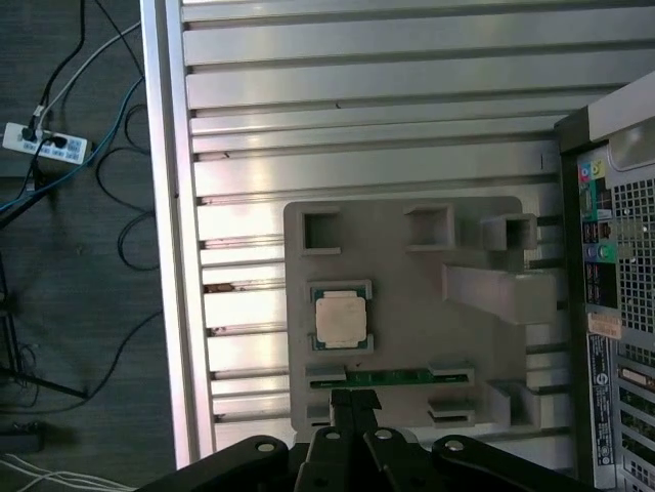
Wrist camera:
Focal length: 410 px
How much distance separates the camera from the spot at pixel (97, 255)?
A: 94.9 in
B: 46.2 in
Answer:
B
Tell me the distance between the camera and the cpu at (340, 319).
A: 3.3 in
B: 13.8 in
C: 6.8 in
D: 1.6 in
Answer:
B
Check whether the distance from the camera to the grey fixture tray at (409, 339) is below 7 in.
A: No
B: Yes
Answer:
A
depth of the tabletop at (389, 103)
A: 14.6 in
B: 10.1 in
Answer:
A
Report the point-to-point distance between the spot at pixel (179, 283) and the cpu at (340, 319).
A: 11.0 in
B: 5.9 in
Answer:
B
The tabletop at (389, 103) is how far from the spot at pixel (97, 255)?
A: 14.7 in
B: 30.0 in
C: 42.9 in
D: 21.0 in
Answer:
C
